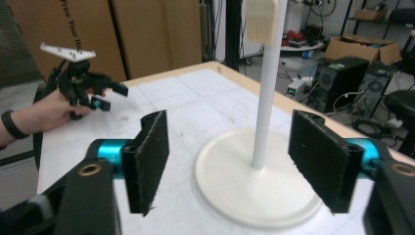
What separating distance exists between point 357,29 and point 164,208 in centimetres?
326.6

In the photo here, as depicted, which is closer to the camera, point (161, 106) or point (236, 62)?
point (161, 106)

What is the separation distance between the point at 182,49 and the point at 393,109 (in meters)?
1.666

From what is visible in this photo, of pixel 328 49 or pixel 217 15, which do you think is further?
pixel 328 49

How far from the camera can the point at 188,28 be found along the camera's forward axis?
1.994m

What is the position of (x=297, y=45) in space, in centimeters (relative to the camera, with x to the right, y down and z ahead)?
(117.8, -93.1, 275.0)

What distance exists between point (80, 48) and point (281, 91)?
176.5 centimetres

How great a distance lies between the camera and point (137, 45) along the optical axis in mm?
1828

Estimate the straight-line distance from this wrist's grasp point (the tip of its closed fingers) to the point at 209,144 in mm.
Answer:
287

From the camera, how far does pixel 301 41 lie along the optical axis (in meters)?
2.779

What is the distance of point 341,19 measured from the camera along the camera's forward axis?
9.110 ft

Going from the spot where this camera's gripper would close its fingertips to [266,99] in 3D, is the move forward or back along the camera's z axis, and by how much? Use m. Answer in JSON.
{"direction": "forward", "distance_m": 0.166}

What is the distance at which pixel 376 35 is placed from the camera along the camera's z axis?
8.154 ft

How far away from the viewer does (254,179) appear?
32.2cm

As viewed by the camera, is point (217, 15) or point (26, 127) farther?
point (217, 15)

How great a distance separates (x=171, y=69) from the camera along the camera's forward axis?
209.1 centimetres

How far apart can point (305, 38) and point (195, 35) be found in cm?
165.2

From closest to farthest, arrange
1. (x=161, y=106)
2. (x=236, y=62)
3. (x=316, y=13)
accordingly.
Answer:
1. (x=161, y=106)
2. (x=236, y=62)
3. (x=316, y=13)

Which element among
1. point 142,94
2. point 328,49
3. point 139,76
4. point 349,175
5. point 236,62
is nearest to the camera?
point 349,175

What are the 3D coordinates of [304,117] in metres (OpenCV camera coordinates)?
(0.040, 0.000, 0.089)

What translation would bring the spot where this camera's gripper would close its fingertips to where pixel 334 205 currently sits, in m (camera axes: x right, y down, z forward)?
(0.034, 0.023, -0.042)

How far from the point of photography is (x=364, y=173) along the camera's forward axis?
68 mm

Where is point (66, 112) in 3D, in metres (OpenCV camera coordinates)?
(-0.326, -0.012, 0.488)

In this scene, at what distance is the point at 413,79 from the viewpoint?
6.594 ft

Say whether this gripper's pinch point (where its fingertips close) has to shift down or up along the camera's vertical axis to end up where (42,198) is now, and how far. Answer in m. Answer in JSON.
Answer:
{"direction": "down", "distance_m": 0.017}

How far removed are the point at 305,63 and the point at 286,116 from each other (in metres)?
2.355

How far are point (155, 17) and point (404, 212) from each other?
2.024 meters
